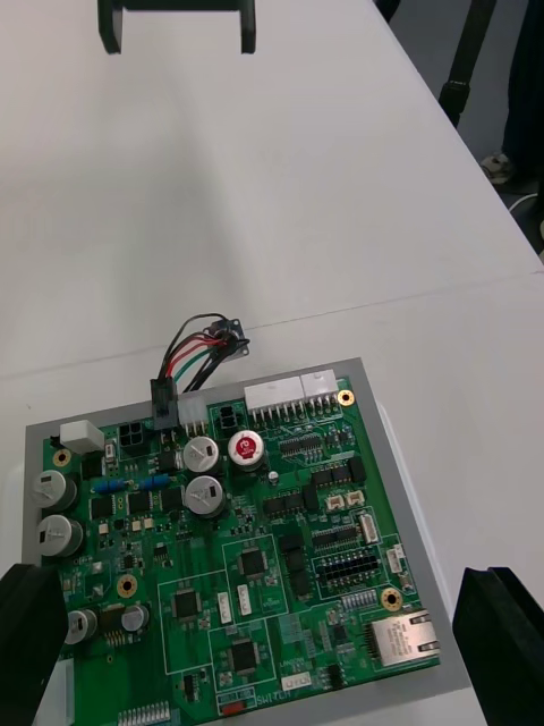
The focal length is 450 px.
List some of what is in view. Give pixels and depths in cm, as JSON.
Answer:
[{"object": "black plug", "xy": [166, 399], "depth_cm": 23.5}]

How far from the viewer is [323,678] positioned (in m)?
0.19

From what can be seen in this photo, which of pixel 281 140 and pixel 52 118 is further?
pixel 52 118

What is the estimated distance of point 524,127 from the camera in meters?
1.42

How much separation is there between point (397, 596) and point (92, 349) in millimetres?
348

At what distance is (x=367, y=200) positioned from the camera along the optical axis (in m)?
0.52

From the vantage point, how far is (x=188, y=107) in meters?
0.62

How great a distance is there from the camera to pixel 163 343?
0.43 metres

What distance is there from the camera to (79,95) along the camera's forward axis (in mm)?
650

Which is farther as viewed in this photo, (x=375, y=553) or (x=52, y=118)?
(x=52, y=118)

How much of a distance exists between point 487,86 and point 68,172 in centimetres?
220.9

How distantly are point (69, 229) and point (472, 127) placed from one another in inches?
77.95

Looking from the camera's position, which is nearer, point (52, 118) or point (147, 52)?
point (52, 118)

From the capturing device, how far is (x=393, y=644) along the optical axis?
183 mm

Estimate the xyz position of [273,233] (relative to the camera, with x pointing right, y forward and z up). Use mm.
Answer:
(9, 499, 147)

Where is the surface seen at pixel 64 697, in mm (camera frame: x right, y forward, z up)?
(-84, 184, -139)

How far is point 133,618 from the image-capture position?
19.5cm

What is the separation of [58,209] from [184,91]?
0.27 meters
